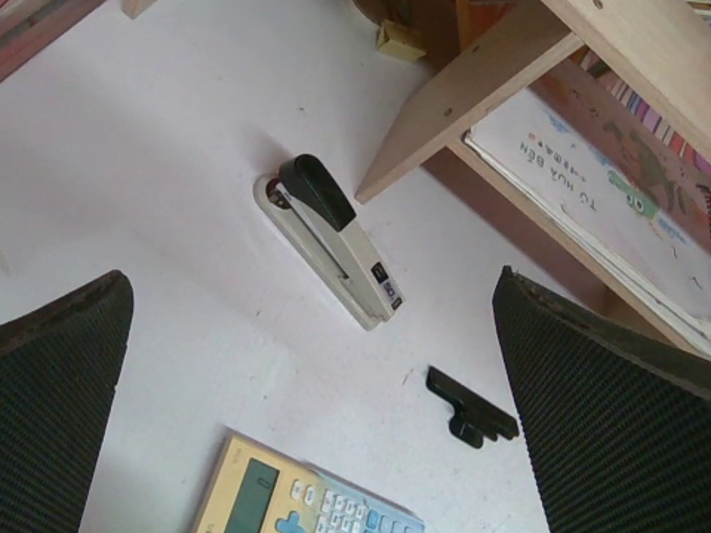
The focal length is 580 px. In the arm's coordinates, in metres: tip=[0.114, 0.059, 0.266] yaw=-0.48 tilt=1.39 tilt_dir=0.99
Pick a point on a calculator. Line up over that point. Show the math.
Calculator: at (274, 514)
Spot straight below the gripper: (95, 419)
Error right in the picture ≈ 0.115 m
Error up in the picture ≈ -0.050 m
Picture right, in the arm's axes = (cos(yaw), sin(yaw)) = (cos(-0.48), sin(-0.48)) = (0.887, -0.462)
Picture up, in the arm's axes = (-sin(yaw), cos(yaw)) = (0.462, 0.887)
Move = error right × picture right + error up × picture up = 0.115 × (0.887, -0.462) + (-0.050) × (0.462, 0.887) = (0.079, -0.097) m
Target = tip + move = (0.114, 0.059) + (0.079, -0.097) = (0.193, -0.038) m
Distance to move = √(0.079² + (-0.097)²) = 0.125 m
Lined up before the move (within 0.02 m)? 0.125 ≥ 0.02, so no
